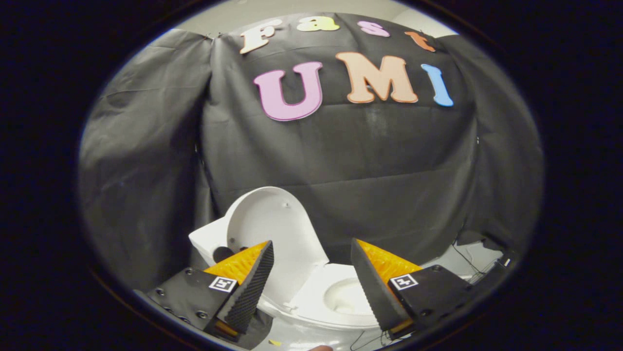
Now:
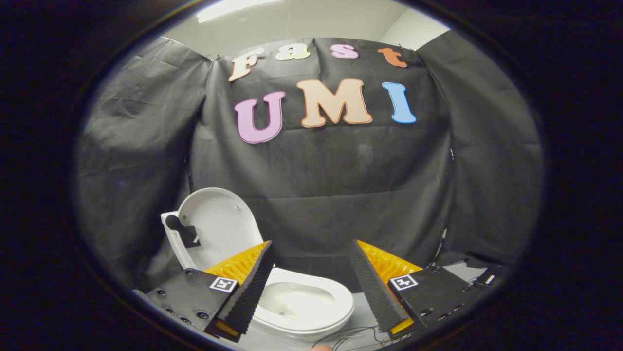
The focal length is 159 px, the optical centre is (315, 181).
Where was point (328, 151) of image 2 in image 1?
[377, 130]
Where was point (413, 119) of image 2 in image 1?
[451, 102]
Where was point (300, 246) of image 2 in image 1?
[345, 233]
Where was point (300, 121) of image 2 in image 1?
[344, 95]
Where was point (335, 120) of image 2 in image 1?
[383, 96]
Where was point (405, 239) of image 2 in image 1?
[440, 218]
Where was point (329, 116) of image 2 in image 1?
[377, 92]
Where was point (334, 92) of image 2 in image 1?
[378, 68]
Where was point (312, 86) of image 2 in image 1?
[354, 58]
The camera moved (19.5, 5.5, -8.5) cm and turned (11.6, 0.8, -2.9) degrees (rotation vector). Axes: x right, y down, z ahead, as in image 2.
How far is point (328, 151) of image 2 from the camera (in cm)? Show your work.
Match in image 1: (377, 130)
Lens distortion: too large to triangulate
Estimated depth ≈ 72.4 cm
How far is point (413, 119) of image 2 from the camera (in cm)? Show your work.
Match in image 1: (451, 102)
Lens distortion: too large to triangulate
Estimated depth ≈ 68.2 cm
